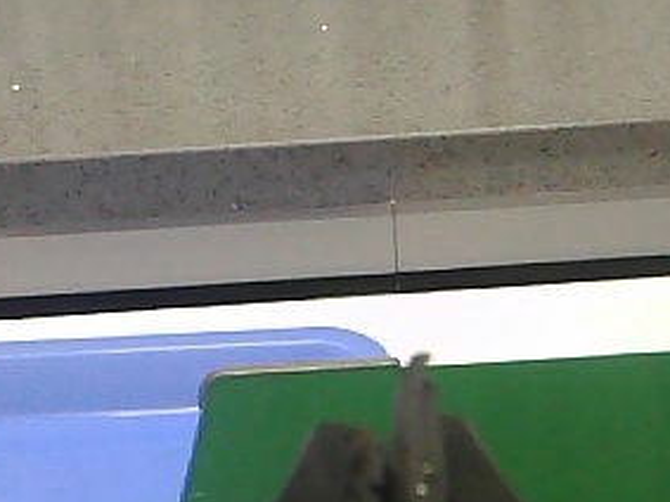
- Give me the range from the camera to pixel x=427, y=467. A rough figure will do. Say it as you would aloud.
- Four inches
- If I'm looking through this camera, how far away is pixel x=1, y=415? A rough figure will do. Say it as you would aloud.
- Twenty-two inches
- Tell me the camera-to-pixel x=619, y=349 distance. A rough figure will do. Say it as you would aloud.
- Twenty-three inches
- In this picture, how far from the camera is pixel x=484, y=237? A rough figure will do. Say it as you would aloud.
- Twenty-five inches
